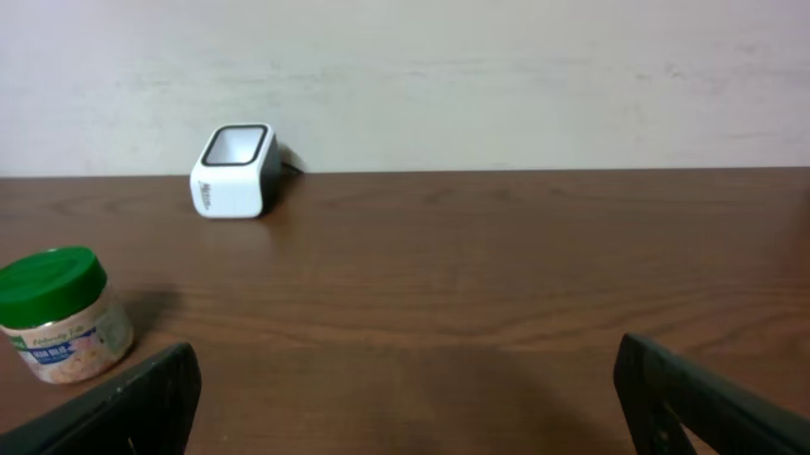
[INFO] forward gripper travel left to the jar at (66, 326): 0.151 meters
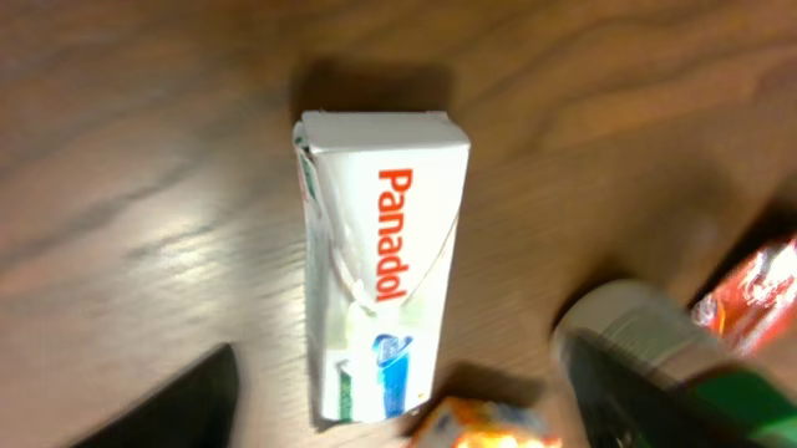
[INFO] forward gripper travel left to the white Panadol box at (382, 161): 0.035 meters
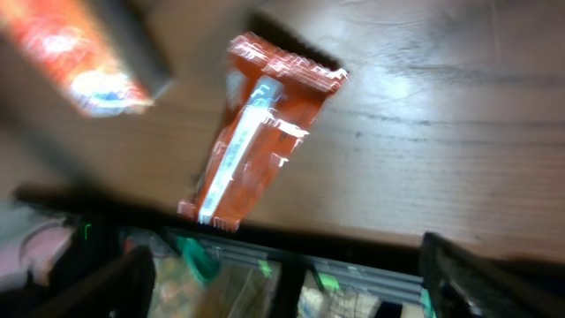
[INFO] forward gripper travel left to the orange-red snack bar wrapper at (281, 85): 0.062 meters
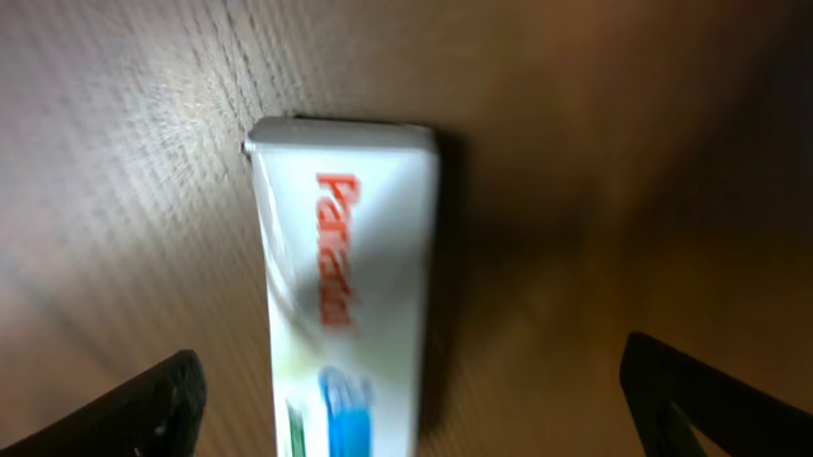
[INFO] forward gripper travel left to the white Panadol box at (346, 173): 0.029 meters
